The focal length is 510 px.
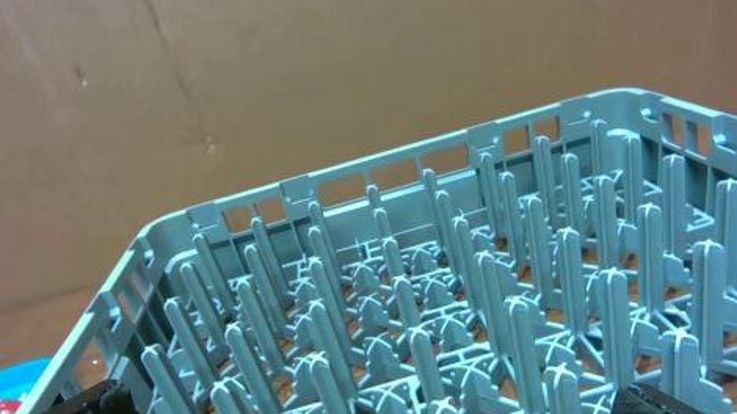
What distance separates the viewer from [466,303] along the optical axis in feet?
1.34

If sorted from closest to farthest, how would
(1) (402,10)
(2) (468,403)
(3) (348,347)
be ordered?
(2) (468,403)
(3) (348,347)
(1) (402,10)

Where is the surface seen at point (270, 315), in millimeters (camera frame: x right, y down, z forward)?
(-85, 95, 440)

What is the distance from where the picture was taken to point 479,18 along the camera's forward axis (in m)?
0.55

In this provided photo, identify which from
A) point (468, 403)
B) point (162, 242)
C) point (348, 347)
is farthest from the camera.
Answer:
point (162, 242)

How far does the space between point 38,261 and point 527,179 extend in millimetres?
593

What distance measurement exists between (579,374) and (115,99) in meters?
0.53

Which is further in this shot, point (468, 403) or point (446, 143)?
point (446, 143)

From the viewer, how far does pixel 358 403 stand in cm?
32.7

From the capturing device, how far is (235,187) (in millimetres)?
610

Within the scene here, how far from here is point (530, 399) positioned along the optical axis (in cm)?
27.5

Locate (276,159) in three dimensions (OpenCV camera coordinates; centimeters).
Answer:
(-10.7, -5.6, 60.0)

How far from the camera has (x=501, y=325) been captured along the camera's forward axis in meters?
0.33

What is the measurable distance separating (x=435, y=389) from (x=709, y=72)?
536 millimetres

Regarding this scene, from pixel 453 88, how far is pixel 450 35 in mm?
58

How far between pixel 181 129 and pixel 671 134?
1.620ft

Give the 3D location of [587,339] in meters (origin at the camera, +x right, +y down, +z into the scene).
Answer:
(0.148, 0.089, 0.338)

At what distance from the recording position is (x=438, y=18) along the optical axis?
548 millimetres

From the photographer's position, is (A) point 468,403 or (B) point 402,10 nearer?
(A) point 468,403

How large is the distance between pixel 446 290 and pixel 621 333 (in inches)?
6.48

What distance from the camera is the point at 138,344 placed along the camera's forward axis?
380mm

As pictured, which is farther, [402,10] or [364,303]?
[402,10]

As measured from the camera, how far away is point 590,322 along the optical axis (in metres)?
0.35
